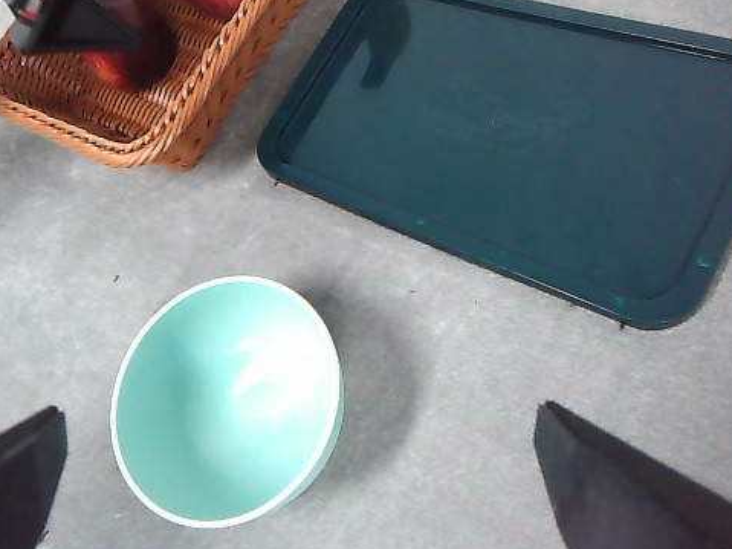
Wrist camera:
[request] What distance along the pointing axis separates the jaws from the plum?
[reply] Around 39.6 centimetres.
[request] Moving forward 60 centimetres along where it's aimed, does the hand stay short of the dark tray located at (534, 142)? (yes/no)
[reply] No.
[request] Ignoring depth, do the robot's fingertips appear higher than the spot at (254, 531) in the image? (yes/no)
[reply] Yes.
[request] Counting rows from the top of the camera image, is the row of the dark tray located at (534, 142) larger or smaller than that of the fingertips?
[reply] Smaller.
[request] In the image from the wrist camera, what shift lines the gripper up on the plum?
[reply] Left 10.5 centimetres, up 3.0 centimetres.
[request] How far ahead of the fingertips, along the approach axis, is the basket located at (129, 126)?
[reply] Around 39.2 centimetres.
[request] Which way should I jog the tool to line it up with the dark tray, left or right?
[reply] Right.
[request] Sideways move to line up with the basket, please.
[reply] Left 12.3 centimetres.
